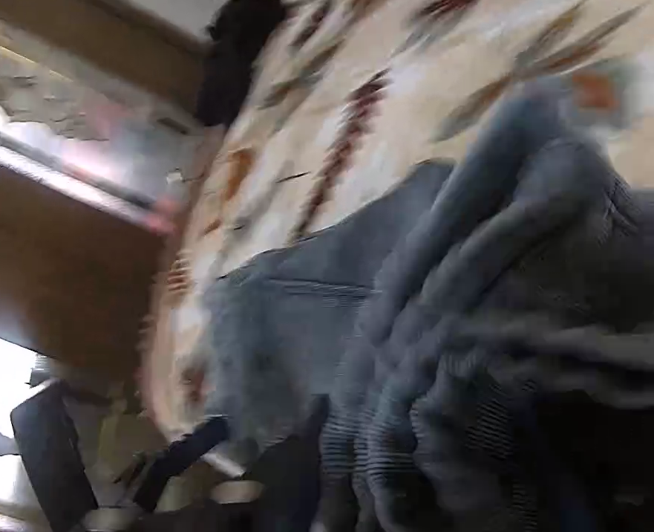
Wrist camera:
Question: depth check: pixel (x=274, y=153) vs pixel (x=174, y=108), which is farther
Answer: pixel (x=174, y=108)

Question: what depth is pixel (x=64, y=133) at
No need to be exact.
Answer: 1.09 m

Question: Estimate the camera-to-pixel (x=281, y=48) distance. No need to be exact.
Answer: 0.77 m

